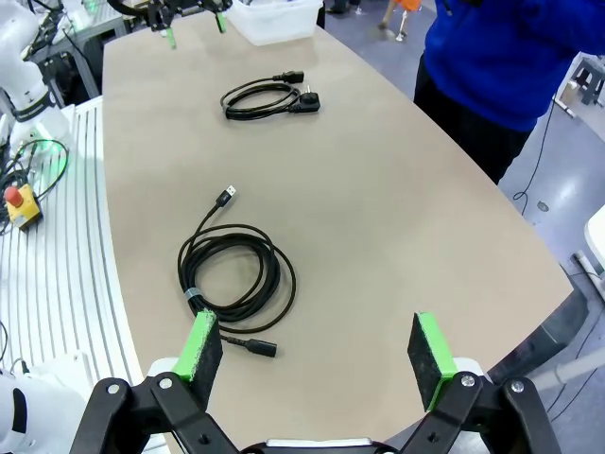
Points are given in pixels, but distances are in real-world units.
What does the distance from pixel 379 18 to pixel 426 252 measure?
135.13 inches

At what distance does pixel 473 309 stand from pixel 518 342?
81 millimetres

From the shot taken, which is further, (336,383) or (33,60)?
(33,60)

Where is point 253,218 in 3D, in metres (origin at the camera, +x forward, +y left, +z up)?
(0.471, 0.069, 0.022)

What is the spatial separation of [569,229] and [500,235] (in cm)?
164.9

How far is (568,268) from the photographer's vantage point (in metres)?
1.413

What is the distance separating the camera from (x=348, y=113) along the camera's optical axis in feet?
1.986

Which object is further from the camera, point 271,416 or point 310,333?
point 310,333

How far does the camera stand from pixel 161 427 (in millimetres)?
90

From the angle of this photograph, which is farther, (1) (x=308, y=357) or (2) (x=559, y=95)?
(2) (x=559, y=95)

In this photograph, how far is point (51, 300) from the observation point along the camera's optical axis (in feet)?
1.764

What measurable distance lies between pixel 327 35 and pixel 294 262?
2.218ft

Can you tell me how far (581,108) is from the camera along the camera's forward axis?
2378mm

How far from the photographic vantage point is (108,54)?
31.06 inches

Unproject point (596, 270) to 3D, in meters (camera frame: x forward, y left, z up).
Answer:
(1.388, -1.631, -0.206)

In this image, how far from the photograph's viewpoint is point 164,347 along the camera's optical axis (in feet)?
1.208

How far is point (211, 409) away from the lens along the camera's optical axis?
0.332 m

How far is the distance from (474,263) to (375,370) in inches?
8.17

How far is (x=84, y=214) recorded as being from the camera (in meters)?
0.653

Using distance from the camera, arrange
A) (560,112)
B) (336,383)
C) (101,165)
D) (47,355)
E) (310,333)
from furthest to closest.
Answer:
1. (560,112)
2. (101,165)
3. (47,355)
4. (310,333)
5. (336,383)

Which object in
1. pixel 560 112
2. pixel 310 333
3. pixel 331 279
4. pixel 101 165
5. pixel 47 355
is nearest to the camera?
pixel 310 333

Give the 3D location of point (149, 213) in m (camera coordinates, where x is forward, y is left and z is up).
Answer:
(0.475, 0.229, 0.031)

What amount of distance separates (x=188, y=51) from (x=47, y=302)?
0.675 m
